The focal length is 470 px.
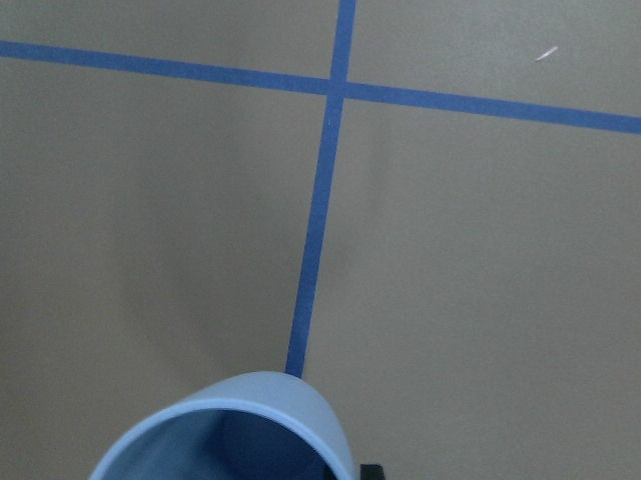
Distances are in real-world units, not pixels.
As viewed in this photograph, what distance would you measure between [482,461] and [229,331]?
0.158m

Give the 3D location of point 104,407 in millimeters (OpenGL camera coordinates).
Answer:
(-123, -94, -264)

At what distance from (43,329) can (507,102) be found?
299 mm

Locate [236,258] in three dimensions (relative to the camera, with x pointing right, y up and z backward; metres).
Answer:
(-0.048, -0.009, -0.268)

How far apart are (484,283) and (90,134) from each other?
0.245 metres

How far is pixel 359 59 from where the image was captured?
27.4cm

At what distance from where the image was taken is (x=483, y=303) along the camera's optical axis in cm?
26.3

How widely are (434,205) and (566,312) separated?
95 millimetres

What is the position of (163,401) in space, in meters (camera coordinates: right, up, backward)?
(-0.089, -0.090, -0.263)

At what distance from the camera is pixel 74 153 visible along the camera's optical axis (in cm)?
27.4

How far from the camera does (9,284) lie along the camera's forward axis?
0.270m

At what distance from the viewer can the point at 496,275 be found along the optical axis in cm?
26.4

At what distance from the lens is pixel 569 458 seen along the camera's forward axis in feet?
0.838

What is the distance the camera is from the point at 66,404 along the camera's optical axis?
0.264 m

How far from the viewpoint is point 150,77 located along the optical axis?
277 millimetres

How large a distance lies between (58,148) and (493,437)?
300 millimetres

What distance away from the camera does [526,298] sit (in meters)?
0.262

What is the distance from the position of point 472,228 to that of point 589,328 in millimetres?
85
